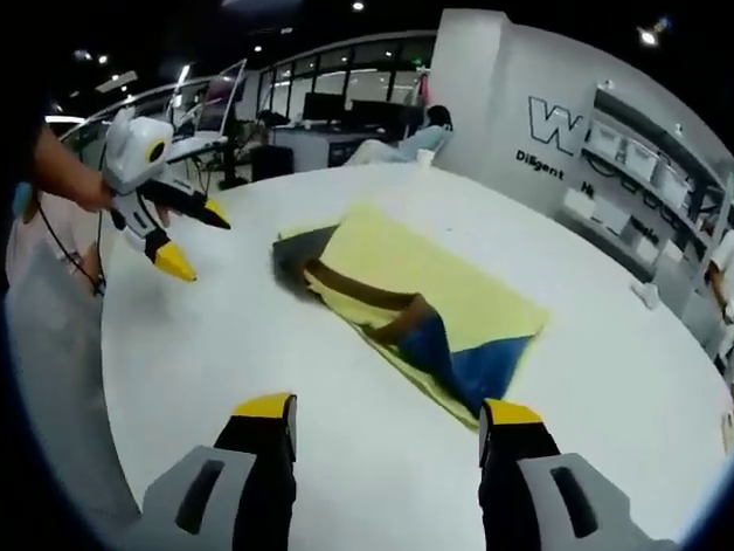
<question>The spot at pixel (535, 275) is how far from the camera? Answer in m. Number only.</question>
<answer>0.377</answer>
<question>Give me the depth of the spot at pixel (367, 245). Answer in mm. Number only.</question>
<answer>360</answer>
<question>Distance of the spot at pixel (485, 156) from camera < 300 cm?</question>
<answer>yes</answer>
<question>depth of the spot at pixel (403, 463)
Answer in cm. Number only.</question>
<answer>14.0</answer>
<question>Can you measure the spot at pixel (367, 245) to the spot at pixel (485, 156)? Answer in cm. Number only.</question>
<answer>245.0</answer>
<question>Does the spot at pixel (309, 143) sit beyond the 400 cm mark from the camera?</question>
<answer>no</answer>
